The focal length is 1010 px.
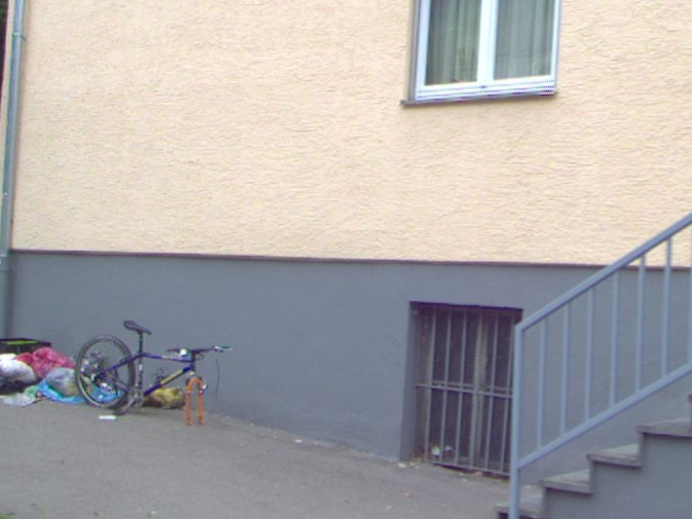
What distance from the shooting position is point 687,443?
207 inches

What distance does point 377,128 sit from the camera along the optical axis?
8241mm

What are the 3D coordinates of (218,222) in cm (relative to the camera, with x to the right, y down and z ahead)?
(-110, -31, 923)

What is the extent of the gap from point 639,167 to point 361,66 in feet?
8.49

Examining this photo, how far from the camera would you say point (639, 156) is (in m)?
6.91

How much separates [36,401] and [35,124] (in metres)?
3.09

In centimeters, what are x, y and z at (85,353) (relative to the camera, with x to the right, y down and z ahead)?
(-223, 79, 907)

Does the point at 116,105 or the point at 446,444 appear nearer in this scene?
the point at 446,444

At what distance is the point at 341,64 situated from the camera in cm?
854

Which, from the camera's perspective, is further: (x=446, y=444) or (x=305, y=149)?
(x=305, y=149)

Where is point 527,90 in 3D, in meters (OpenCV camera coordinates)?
(1.37, -1.21, 7.52)

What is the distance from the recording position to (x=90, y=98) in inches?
410

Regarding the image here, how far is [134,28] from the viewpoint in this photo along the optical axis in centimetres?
1014

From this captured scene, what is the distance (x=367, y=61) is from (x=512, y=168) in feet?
5.43

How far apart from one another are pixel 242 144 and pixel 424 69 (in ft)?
6.15

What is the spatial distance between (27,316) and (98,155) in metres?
1.81

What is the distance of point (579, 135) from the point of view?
23.6 feet

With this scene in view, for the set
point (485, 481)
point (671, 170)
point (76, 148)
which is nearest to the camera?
point (671, 170)

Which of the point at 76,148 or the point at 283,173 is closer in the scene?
the point at 283,173

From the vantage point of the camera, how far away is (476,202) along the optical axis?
7658mm

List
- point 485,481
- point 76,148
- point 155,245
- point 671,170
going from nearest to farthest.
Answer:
point 671,170, point 485,481, point 155,245, point 76,148

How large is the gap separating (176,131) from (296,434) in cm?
301

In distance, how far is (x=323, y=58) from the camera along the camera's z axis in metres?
8.68
